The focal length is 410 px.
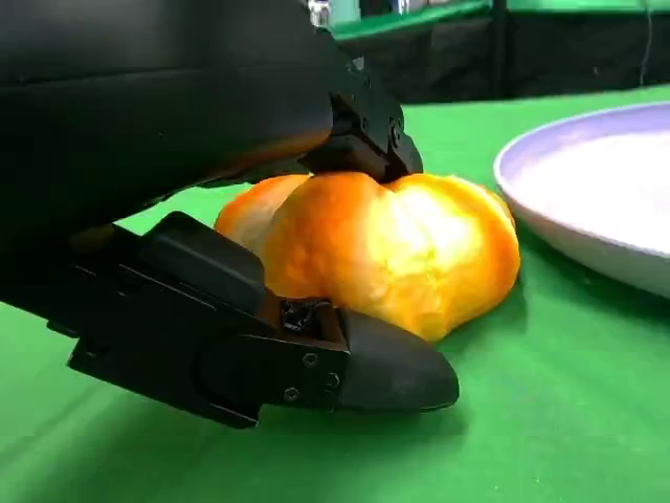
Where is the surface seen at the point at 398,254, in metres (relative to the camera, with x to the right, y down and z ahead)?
(0.015, 0.000, 0.111)

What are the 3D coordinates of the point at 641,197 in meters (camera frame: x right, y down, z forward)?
(0.137, -0.025, 0.186)

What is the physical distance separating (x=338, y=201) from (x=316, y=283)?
0.93 inches

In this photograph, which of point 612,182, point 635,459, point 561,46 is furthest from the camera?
point 561,46

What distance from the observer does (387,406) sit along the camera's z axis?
0.286 ft

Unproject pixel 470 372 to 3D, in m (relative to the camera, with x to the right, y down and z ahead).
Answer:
(0.035, 0.032, 0.111)

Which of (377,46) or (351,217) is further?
(377,46)

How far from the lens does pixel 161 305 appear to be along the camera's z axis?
0.073 m

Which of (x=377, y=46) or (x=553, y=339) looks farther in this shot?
(x=377, y=46)

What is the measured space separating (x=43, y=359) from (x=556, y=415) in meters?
0.168

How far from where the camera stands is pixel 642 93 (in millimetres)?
400

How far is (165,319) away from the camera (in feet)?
0.244

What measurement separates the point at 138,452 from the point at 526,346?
0.108 metres

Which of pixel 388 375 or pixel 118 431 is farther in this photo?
pixel 118 431

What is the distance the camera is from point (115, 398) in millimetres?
124

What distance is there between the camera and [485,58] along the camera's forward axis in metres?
0.769

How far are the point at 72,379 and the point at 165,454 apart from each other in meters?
0.056

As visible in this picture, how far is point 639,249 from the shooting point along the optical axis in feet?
0.355

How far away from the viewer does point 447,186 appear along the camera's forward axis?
0.424 ft

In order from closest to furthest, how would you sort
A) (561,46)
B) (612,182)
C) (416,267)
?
(416,267) → (612,182) → (561,46)

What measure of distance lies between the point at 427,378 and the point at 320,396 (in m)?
0.025

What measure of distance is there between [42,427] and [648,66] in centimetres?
91.1

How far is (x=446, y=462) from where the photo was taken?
3.49 inches
